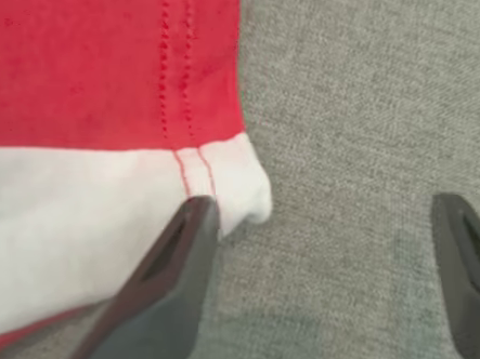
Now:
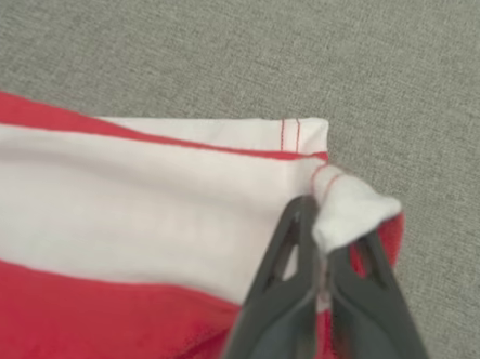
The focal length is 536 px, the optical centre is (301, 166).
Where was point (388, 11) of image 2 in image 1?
out of view
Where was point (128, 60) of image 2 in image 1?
out of view
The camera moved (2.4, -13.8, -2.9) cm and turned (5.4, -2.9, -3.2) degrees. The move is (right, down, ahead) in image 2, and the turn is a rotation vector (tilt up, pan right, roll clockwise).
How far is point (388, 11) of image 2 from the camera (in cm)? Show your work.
Same point in image 1: out of view, so can't triangulate
Estimated depth ≈ 25.1 cm
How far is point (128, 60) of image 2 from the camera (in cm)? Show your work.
Same point in image 1: out of view, so can't triangulate
Estimated depth ≈ 21.8 cm
